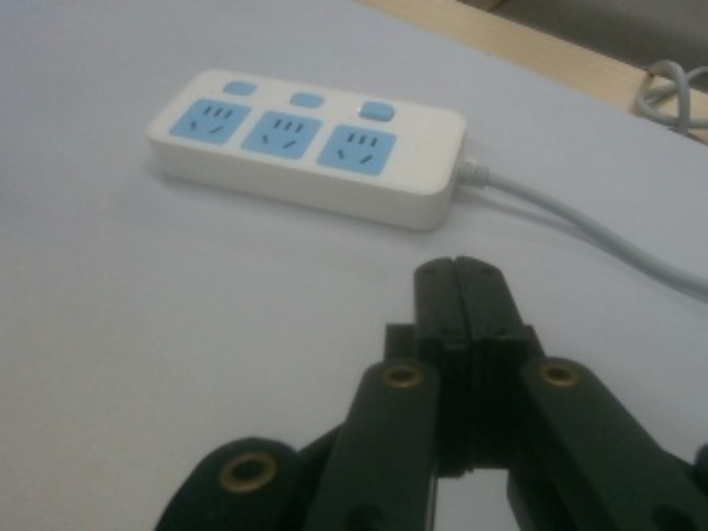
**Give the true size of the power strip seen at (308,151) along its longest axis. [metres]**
About 0.167 metres.

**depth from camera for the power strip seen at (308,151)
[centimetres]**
About 24.9 centimetres.

